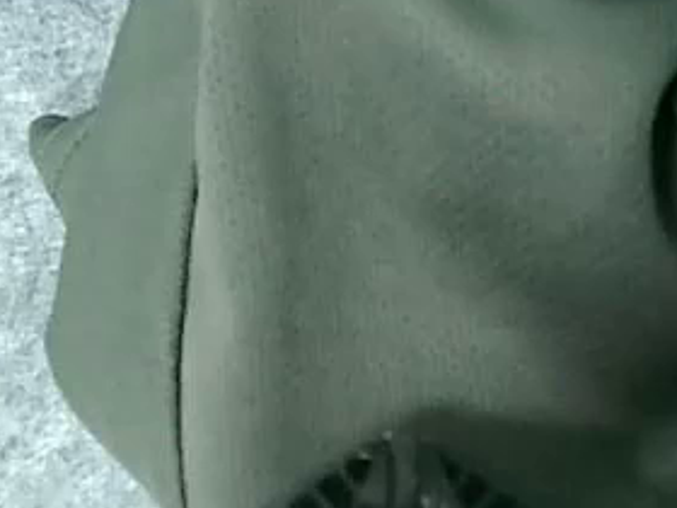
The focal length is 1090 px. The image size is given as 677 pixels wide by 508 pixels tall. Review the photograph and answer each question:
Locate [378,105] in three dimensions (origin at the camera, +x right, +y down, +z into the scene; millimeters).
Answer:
(4, -16, 121)

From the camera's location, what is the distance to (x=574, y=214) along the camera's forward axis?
0.113m

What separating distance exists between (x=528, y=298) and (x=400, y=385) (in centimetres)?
1.9

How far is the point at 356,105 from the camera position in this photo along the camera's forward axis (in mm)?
122

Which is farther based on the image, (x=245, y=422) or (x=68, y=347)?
(x=68, y=347)

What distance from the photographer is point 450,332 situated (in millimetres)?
122

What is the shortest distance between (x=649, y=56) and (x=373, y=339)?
0.044 m

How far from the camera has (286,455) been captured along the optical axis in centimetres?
13.1

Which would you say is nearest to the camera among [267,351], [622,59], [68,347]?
[622,59]

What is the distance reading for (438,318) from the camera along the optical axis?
12.3 cm

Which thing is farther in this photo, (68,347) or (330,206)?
(68,347)

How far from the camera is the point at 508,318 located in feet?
0.393

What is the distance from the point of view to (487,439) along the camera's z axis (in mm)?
123

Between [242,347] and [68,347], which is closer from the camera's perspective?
[242,347]

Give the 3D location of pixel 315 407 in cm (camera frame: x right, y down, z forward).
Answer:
(-0.3, 1.8, 12.9)

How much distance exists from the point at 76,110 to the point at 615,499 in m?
0.112

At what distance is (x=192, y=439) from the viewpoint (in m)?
0.138

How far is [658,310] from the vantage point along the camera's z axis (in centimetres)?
11.4

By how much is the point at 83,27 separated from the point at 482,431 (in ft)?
0.351

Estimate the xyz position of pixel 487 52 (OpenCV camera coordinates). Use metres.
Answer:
(0.016, -0.022, 0.116)

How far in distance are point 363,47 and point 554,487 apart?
53 millimetres

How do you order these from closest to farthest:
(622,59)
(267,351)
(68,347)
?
(622,59) < (267,351) < (68,347)

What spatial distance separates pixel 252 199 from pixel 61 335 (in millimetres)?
52
